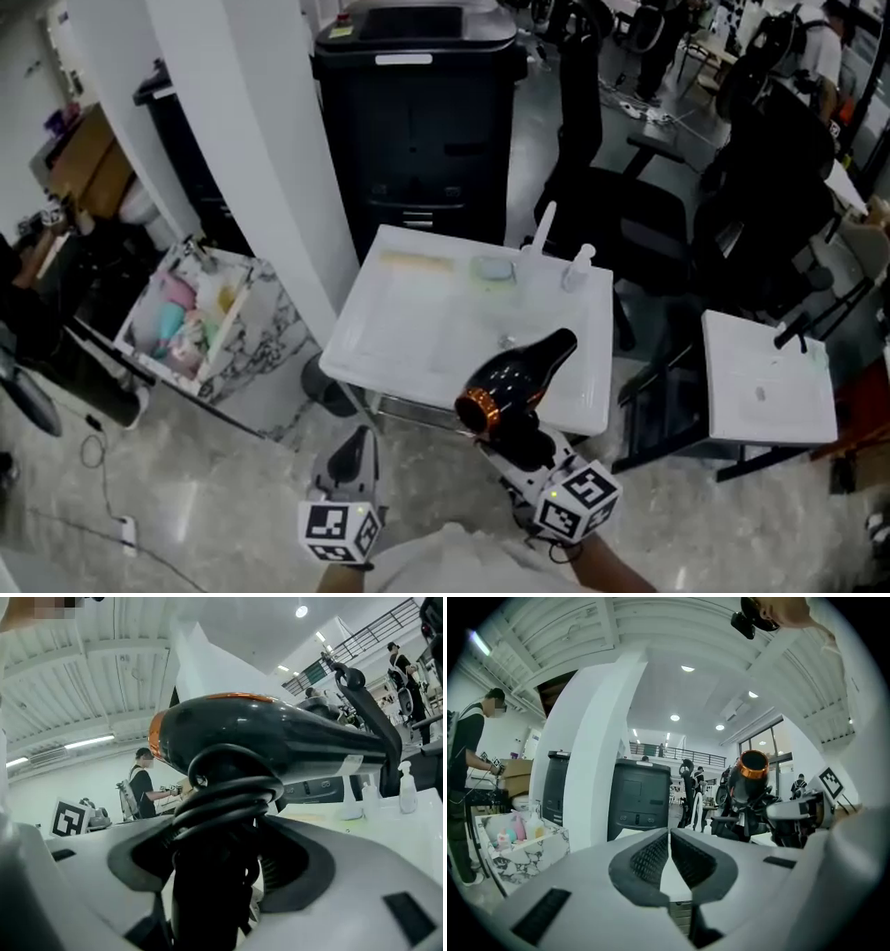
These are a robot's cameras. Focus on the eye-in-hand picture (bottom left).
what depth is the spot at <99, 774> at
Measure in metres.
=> 3.043 m
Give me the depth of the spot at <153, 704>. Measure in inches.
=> 97.9 in
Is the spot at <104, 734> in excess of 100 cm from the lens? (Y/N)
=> Y
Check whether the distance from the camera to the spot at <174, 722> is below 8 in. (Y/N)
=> Y
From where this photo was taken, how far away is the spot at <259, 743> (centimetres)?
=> 9.2 cm
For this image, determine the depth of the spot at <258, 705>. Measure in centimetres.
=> 8.9 cm
